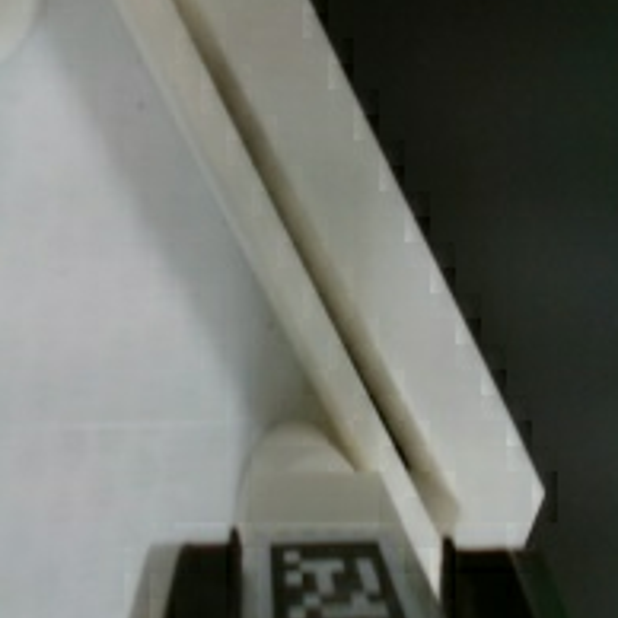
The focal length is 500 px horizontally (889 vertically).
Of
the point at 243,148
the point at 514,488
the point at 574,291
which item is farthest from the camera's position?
the point at 574,291

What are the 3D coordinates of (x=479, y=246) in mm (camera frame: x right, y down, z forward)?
(54, -11, 161)

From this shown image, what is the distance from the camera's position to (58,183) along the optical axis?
0.12 m

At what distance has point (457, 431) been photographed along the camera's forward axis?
0.13m

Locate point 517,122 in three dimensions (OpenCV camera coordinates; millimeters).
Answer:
(67, -34, 164)

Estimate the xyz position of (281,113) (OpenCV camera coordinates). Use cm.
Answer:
(-0.6, -2.5, 11.4)

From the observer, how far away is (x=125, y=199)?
0.425 ft

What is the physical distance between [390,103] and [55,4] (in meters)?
0.09

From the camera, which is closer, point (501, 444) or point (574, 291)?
point (501, 444)

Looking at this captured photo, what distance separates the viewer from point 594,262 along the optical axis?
175 mm

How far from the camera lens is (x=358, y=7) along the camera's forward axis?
146 millimetres

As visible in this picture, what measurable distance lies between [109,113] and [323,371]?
65 mm

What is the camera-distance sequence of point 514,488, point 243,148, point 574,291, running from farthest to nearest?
point 574,291, point 514,488, point 243,148

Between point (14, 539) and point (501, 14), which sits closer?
point (14, 539)

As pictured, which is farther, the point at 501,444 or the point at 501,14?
the point at 501,14

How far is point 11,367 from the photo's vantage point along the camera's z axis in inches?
4.88

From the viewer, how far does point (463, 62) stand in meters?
0.16

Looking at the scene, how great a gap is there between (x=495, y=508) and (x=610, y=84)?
0.10 m

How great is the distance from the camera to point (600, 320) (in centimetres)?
17.6

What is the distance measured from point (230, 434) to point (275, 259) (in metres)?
0.04

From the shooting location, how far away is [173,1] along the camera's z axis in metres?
0.11

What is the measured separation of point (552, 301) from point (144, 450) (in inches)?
5.22
